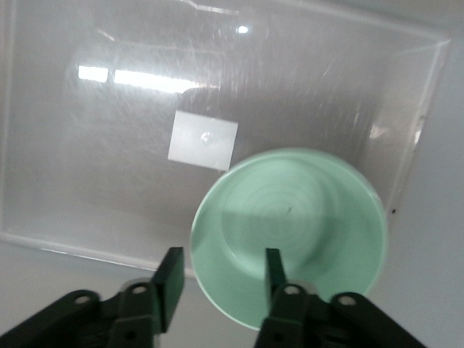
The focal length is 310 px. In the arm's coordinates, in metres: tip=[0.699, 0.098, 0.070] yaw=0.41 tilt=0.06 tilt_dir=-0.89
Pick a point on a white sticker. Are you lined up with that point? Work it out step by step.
White sticker: pixel (202, 142)
Going straight down, the gripper lands at: (227, 228)
Offset right in the image ≈ -0.017 m
Offset up in the image ≈ 0.065 m
Image right, in the arm's axes = (cos(yaw), sin(yaw)) = (cos(0.41), sin(0.41)) = (0.917, 0.399)
Image up, in the arm's axes = (-sin(yaw), cos(yaw)) = (-0.399, 0.917)
Move = offset right * image right + offset up * image up = -0.017 * (0.917, 0.399) + 0.065 * (-0.399, 0.917) = (-0.042, 0.053) m
Target = tip + move = (0.699, 0.098) + (-0.042, 0.053) = (0.657, 0.151) m
Length of the move = sqrt((-0.042)^2 + 0.053^2) = 0.068 m
Lined up (within 0.02 m)? 0.068 >= 0.02, so no
